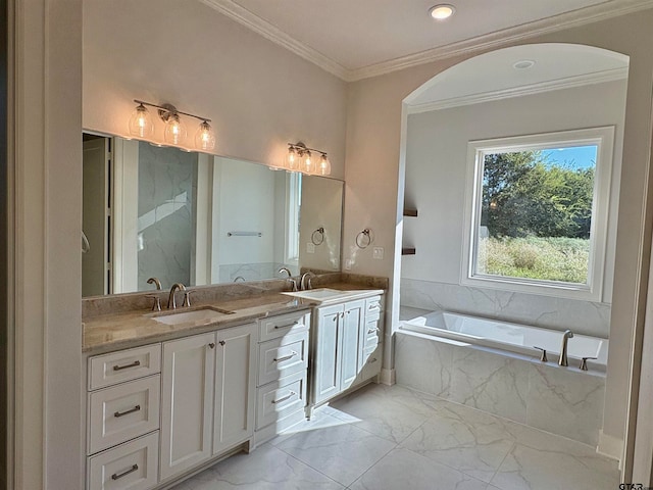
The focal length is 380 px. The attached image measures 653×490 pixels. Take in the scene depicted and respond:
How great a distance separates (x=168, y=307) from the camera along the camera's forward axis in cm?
234

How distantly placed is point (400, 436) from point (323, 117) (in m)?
2.63

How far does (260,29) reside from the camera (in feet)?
8.96

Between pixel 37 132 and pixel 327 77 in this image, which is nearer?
pixel 37 132

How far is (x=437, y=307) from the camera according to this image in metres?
4.25

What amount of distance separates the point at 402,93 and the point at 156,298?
256 centimetres

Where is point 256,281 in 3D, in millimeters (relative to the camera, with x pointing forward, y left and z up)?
(2967, 549, -285)

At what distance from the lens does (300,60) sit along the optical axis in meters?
3.12

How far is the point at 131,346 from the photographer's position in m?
1.69

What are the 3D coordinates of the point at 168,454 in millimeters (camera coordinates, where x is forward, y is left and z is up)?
(1876, 784, -1042)

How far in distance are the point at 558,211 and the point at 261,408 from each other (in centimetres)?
325

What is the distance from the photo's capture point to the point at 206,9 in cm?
242

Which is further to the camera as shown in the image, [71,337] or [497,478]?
[497,478]

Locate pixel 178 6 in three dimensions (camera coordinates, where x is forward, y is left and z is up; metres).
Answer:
(2.27, 0.89, 1.43)

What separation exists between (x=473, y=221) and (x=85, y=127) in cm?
356

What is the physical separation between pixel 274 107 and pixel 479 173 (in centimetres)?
232

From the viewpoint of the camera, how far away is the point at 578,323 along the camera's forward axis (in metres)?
3.48

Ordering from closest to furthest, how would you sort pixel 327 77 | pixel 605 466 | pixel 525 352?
pixel 605 466
pixel 525 352
pixel 327 77

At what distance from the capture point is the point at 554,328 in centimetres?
358

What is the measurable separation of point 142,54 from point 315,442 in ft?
8.42

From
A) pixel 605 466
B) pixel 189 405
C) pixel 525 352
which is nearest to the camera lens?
pixel 189 405

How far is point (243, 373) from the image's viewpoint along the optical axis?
2.20m

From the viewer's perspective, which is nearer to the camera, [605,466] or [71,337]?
[71,337]
